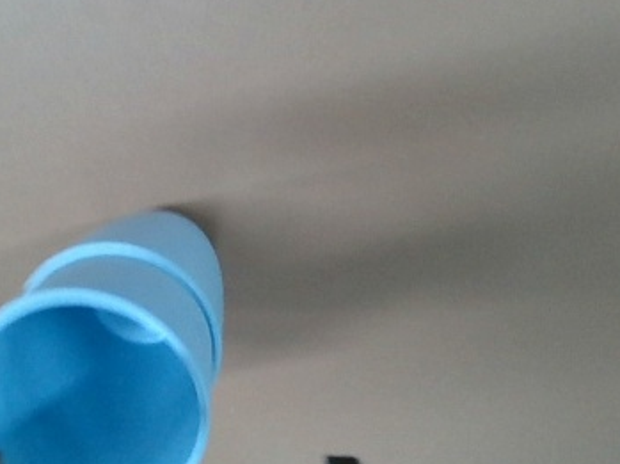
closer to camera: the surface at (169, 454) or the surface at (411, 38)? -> The surface at (169, 454)
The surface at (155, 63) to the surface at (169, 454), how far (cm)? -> 18.1 cm
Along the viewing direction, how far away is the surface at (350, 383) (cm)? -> 37.7 cm
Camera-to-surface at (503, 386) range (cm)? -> 38.3 cm
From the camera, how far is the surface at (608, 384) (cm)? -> 38.5 cm
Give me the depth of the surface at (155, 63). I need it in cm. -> 31.5 cm
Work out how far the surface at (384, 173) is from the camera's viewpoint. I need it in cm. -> 33.9 cm
